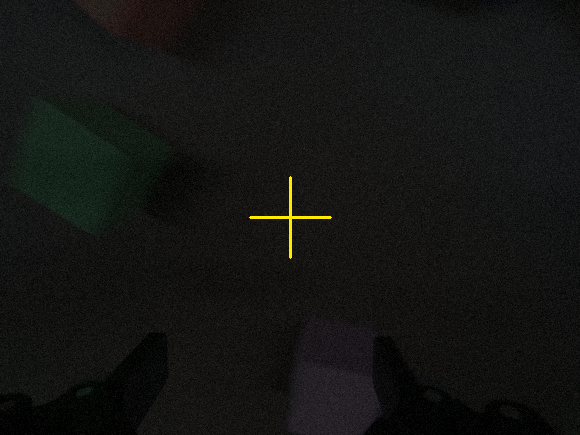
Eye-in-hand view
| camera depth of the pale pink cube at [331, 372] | 24.2 cm |
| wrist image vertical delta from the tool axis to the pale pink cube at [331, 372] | down 4.8 cm |
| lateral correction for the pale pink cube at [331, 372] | right |
